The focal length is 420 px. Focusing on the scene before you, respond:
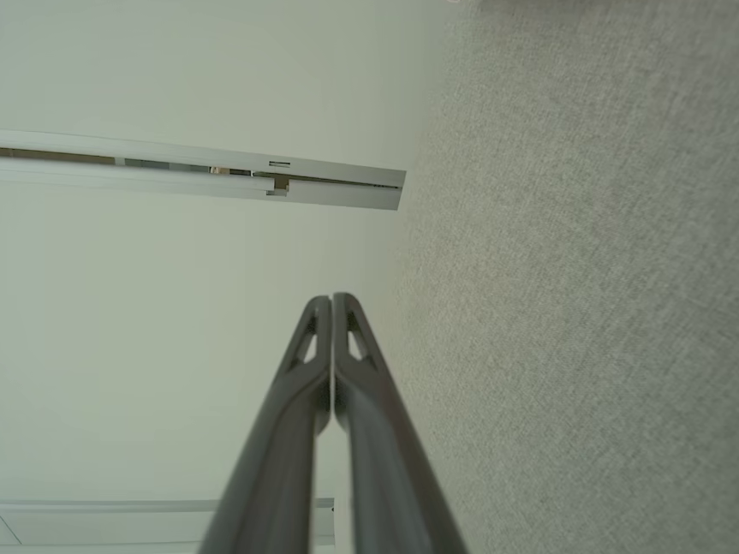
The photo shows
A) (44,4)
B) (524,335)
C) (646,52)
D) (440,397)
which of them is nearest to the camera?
(646,52)

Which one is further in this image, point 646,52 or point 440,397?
point 440,397

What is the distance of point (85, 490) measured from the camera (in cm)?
108.0

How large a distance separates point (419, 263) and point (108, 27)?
0.555 meters

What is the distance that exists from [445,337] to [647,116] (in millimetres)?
173

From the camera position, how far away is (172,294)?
78.9cm

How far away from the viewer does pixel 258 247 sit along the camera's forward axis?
76.9 cm

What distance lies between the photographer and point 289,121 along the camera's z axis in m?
0.657

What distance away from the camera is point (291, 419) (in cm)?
7.1

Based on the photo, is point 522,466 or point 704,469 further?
point 522,466

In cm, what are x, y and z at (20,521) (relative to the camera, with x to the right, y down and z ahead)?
(-103.1, 73.0, 110.9)

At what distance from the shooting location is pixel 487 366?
0.244 meters

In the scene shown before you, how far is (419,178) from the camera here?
0.378 meters

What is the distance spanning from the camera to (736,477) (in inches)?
5.11

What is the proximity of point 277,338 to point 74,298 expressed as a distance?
0.407 m

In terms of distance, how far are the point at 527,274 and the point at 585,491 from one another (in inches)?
3.79

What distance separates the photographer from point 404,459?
0.210ft

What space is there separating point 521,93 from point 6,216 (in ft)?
2.647

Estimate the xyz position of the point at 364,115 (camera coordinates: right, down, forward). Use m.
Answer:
(-0.009, -0.259, 0.673)

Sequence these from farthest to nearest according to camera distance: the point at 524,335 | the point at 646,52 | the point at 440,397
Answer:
the point at 440,397 > the point at 524,335 > the point at 646,52

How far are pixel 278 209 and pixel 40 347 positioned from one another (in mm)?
589

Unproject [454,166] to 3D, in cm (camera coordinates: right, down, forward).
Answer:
(5.8, -7.7, 30.1)

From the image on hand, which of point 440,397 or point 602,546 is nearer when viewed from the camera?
point 602,546
